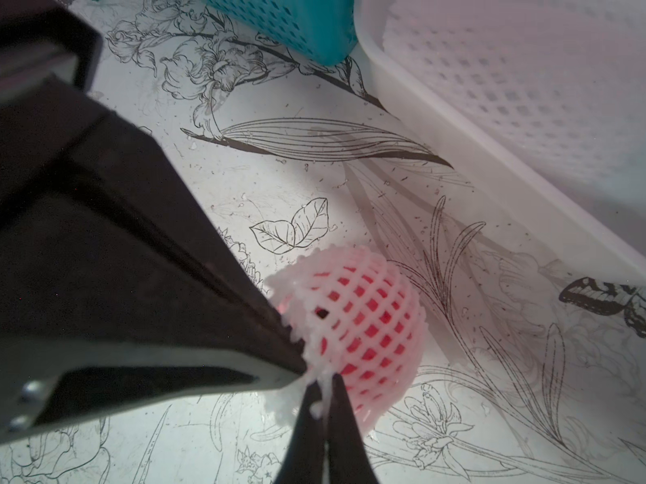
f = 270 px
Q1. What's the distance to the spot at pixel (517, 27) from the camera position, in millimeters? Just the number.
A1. 134

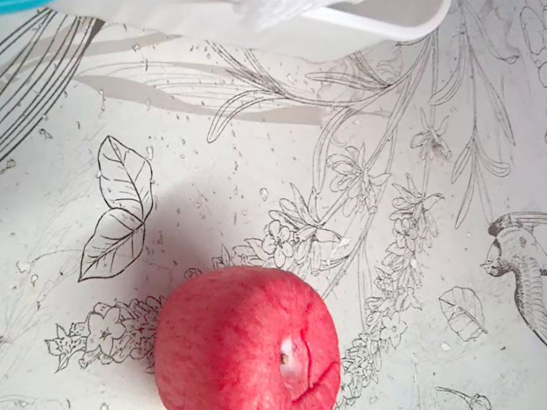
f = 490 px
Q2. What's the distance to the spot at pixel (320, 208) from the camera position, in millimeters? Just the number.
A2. 300

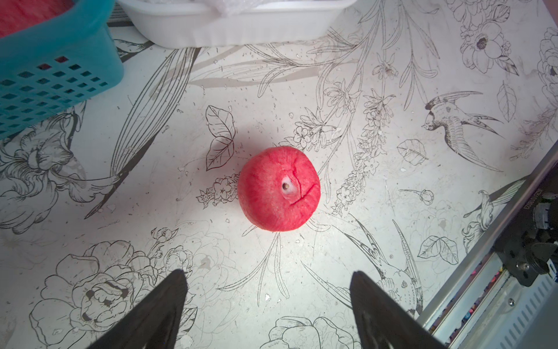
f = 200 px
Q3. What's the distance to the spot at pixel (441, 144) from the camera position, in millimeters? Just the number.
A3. 271

